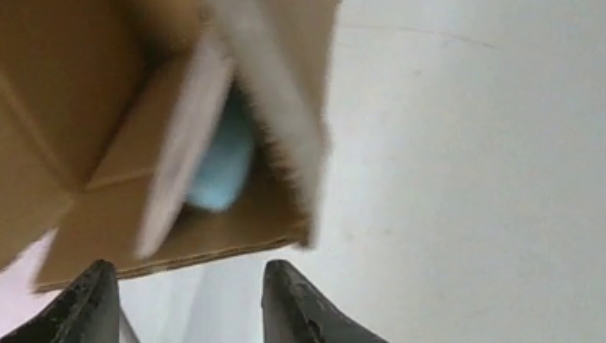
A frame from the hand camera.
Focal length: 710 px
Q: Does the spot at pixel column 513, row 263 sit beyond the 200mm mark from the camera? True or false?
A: true
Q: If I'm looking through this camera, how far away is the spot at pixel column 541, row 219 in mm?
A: 270
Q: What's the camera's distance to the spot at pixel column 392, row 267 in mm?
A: 334
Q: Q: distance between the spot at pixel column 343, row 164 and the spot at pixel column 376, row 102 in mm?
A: 38
